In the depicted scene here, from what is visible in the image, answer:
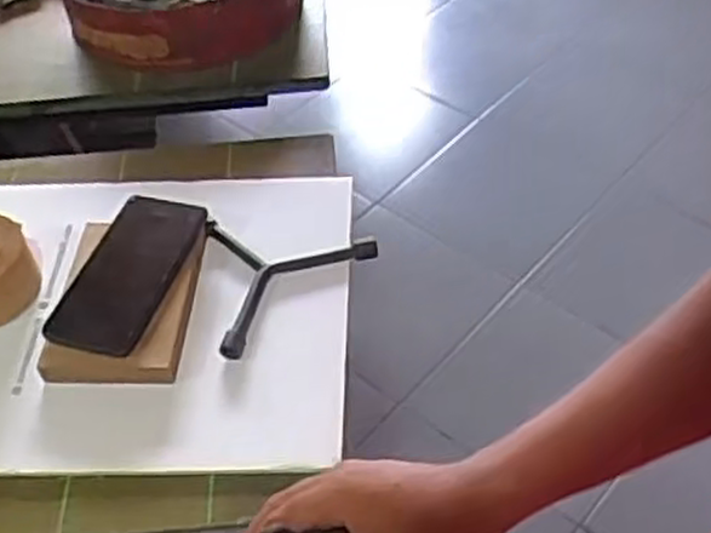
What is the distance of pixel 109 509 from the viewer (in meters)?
0.627

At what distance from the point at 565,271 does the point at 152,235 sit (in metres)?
1.296

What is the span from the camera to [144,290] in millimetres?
717

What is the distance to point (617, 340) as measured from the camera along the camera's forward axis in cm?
193.7

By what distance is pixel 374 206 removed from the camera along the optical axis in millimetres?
2113

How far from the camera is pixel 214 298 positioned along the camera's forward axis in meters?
0.751

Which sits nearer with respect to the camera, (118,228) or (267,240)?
(118,228)

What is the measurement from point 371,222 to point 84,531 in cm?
154.1

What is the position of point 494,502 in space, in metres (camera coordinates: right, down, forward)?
(0.075, 0.128, 0.491)

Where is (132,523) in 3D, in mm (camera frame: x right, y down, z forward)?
(-151, 175, 620)

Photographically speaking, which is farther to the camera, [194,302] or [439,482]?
[194,302]

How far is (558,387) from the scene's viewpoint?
6.134 ft

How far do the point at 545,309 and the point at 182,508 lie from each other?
1336 millimetres

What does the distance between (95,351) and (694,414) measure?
42.7 cm

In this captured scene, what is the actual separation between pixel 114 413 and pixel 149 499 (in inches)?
2.94

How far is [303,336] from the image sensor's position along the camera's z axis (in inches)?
28.17

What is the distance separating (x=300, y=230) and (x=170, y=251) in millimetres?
140

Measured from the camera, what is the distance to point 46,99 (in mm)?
964

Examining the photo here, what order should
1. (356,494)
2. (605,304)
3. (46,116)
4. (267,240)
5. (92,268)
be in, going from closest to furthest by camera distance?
1. (356,494)
2. (92,268)
3. (267,240)
4. (46,116)
5. (605,304)

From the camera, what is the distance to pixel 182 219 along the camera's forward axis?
76.4 centimetres

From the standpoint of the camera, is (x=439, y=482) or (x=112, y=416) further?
(x=112, y=416)

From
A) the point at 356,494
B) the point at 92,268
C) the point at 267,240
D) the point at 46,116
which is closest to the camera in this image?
the point at 356,494

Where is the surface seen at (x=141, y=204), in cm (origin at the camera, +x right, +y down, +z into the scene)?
(-18.3, -5.3, 77.8)
